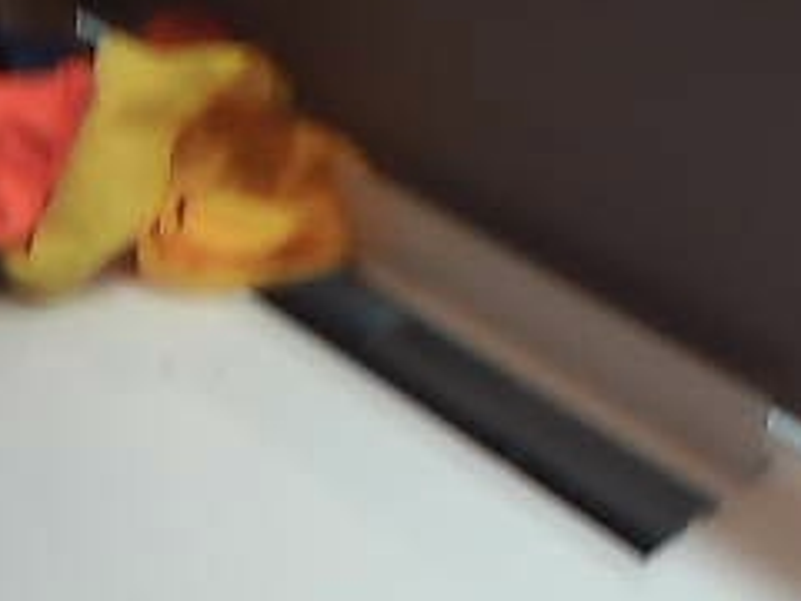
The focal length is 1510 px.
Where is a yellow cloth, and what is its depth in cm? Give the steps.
Pixel: (155, 88)
Opposite edges: (8, 272), (195, 49)
Size in pixels = √((195 - 8)² + (272 - 49)²) = 291 px
Real size ≈ 18.1 cm
Distance from the camera = focal length × real size / size in pixels = 1510 × 18.1 / 291 = 93.9 cm
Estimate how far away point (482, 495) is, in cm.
85.0
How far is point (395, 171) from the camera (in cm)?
102.4
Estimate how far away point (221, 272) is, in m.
0.989
